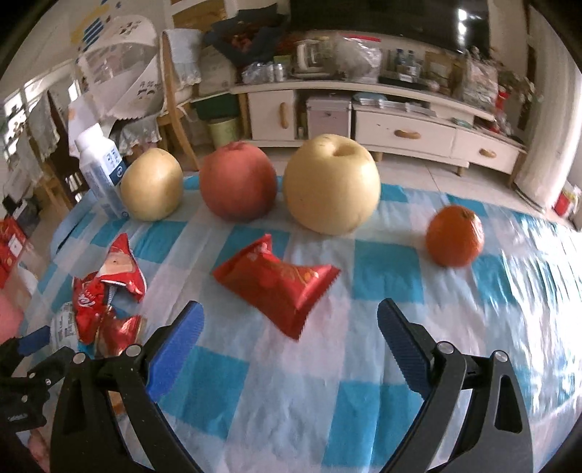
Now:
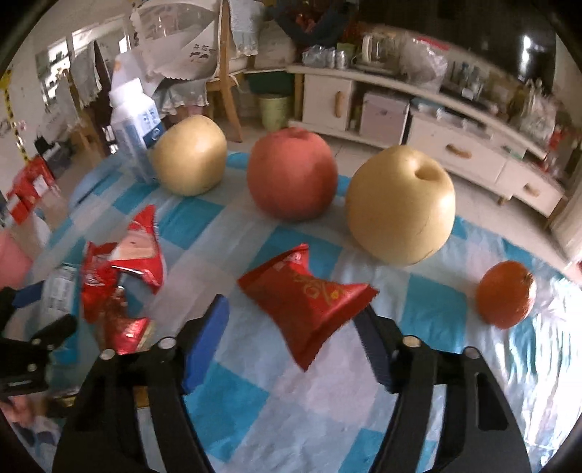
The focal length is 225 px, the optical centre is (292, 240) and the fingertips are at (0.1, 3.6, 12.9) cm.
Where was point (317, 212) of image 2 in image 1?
[264, 209]
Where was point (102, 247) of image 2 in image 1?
[87, 277]
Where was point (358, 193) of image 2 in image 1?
[290, 183]
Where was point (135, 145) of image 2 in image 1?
[104, 184]
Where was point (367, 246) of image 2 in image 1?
[308, 225]
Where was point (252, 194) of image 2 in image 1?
[208, 205]
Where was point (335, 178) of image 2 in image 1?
[274, 177]
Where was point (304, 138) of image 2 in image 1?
[241, 148]
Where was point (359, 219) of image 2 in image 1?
[295, 205]
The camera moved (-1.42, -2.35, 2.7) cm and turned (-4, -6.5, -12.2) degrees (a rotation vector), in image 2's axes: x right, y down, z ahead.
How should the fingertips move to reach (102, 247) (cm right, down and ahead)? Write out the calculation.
Match in image 1: (87, 277)
Lens distortion: too large to triangulate
Depth ~ 14.1 cm
Right of the camera ~ -16.4 cm
Down from the camera ~ 0.6 cm
Offset = (right, down, depth) - fingertips = (-16.4, 0.6, 14.1) - (0.1, 3.6, 12.9) = (-16.5, -3.0, 1.2) cm
Between the fingers? no
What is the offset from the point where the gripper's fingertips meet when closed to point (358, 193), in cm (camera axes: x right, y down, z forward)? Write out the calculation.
Match in image 1: (290, 183)
Lens distortion: too large to triangulate
Depth ~ 13.7 cm
Right of the camera ~ 4.2 cm
Down from the camera ~ -3.0 cm
Offset = (right, down, depth) - fingertips = (4.2, -3.0, 13.7) - (0.1, 3.6, 12.9) = (4.1, -6.6, 0.8) cm
Between the fingers? no
